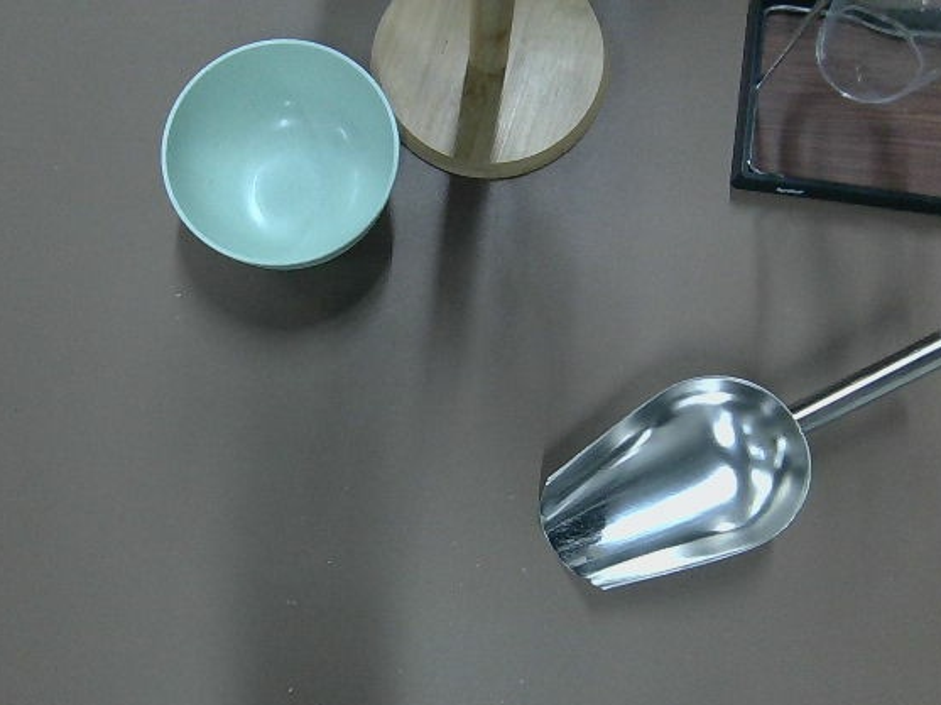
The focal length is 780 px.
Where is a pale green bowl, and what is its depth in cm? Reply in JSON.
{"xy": [281, 142], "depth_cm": 48.7}
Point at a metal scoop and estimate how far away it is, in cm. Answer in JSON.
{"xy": [698, 477], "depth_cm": 44.0}
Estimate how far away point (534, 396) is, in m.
0.473
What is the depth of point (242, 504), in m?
0.468
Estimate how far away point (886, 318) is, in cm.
47.5
